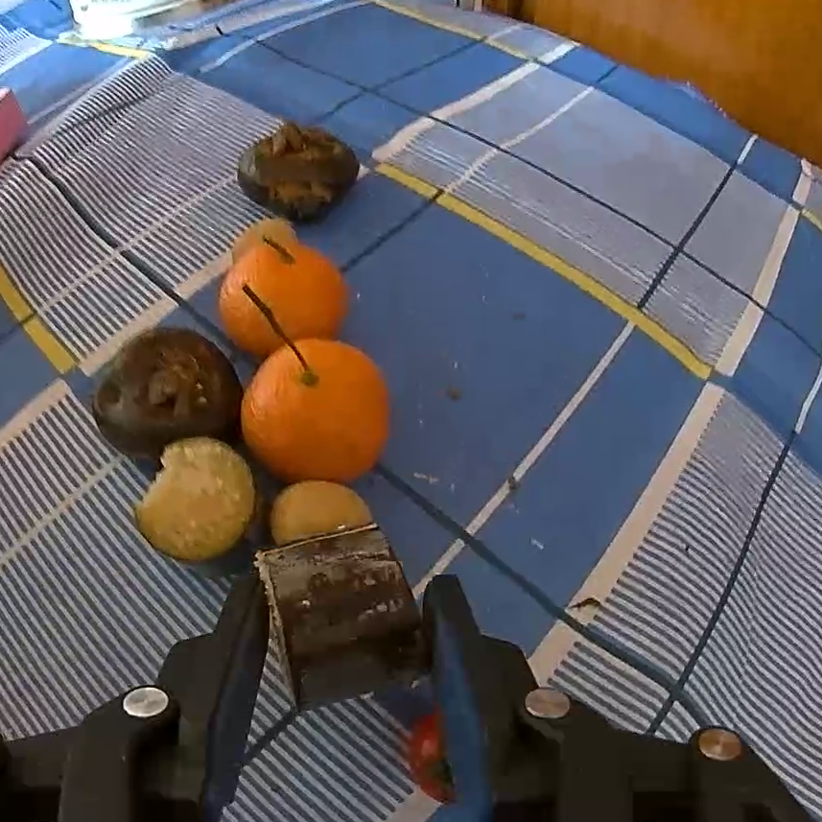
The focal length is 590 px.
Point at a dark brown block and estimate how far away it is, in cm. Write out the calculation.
Pixel: (348, 622)
Edges: (278, 633), (413, 594)
Apparent size = sqrt((413 - 278)**2 + (633 - 594)**2) = 141 px
True size ~ 2.7 cm
Depth = focal length * true size / apparent size = 590 * 2.7 / 141 = 11.3 cm
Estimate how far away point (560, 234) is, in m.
0.22
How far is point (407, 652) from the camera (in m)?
0.11
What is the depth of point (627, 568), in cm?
15.7
